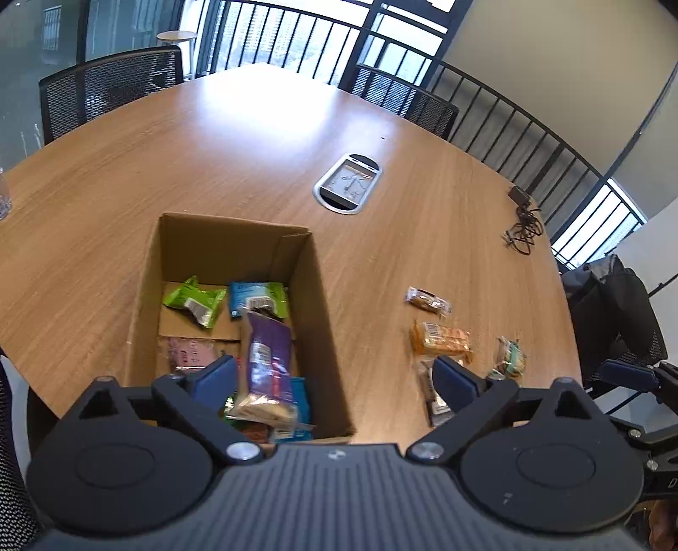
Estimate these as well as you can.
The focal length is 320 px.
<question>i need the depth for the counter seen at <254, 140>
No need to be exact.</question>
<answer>I'd estimate 0.59 m.</answer>
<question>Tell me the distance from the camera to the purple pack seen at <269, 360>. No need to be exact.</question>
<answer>It's about 0.25 m away.</answer>
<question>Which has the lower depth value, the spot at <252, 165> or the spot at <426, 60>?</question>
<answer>That would be the spot at <252, 165>.</answer>
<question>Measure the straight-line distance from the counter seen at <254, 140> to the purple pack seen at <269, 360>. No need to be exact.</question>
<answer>About 0.51 m apart.</answer>
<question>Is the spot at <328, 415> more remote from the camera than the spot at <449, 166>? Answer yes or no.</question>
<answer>no</answer>
